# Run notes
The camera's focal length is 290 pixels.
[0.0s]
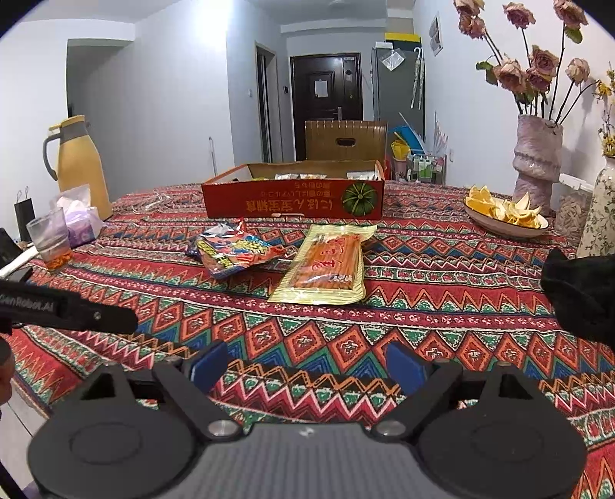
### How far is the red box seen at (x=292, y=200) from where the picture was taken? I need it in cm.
47.2 centimeters.

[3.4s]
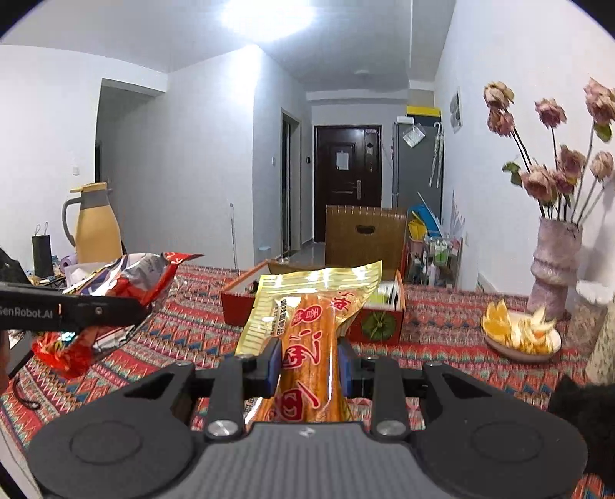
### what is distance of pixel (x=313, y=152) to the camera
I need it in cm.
469.1 centimeters.

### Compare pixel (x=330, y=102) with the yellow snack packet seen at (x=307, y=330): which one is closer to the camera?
The yellow snack packet seen at (x=307, y=330).

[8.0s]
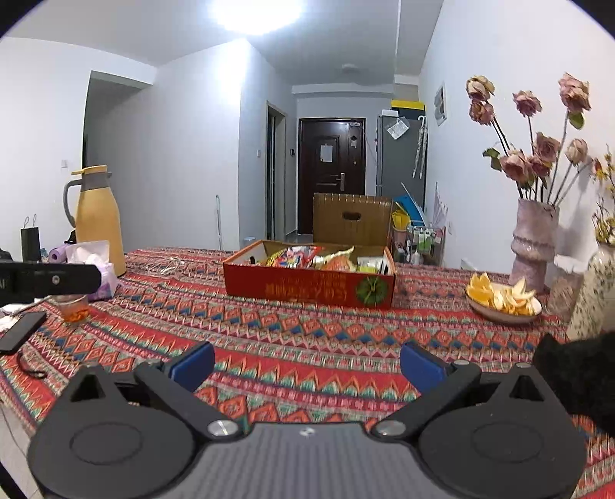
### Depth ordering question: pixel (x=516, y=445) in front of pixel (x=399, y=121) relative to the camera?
Yep.

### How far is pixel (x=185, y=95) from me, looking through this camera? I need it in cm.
264.3 centimeters.

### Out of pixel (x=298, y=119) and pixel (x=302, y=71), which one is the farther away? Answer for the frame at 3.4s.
Pixel (x=298, y=119).

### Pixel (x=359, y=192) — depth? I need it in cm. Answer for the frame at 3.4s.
471.0 centimeters.

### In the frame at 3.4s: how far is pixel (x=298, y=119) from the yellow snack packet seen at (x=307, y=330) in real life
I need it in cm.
451.7 centimeters.

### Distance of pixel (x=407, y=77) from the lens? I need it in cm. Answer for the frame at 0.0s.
233.6 centimeters.

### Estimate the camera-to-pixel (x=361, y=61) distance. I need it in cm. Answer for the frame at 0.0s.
362.2 centimeters.

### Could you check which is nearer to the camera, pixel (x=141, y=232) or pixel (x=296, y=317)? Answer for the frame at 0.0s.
Pixel (x=296, y=317).

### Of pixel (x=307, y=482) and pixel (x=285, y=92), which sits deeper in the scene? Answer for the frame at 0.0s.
Pixel (x=285, y=92).

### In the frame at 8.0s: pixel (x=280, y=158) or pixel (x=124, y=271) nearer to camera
Pixel (x=124, y=271).

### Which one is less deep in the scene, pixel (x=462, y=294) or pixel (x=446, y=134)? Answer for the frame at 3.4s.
Pixel (x=462, y=294).

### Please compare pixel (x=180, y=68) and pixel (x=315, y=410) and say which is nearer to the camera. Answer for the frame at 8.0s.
Pixel (x=315, y=410).

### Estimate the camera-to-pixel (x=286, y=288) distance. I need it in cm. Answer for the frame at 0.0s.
29.5 centimeters.

